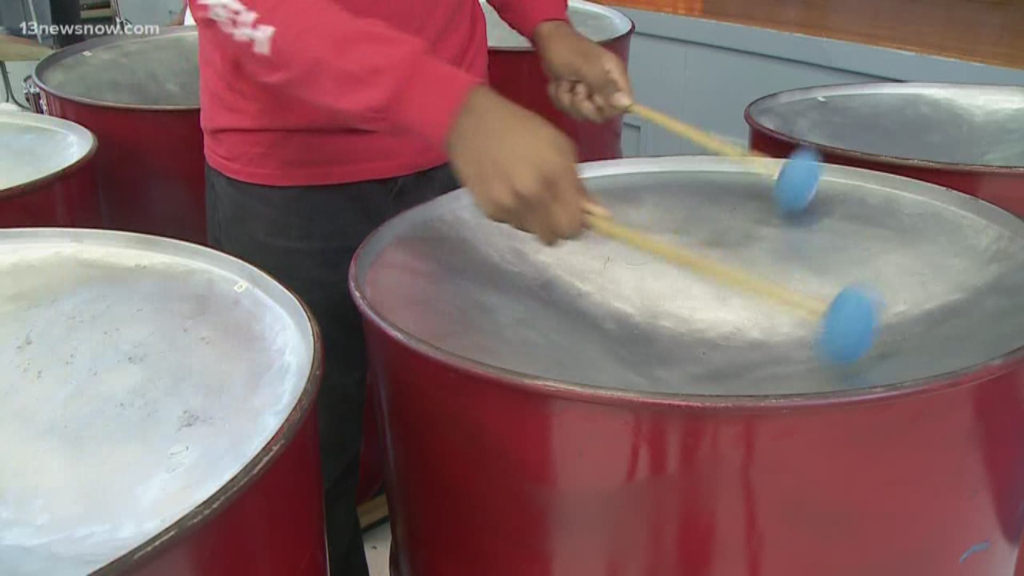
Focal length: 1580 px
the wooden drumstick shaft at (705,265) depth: 106 centimetres
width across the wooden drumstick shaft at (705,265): 1 centimetre
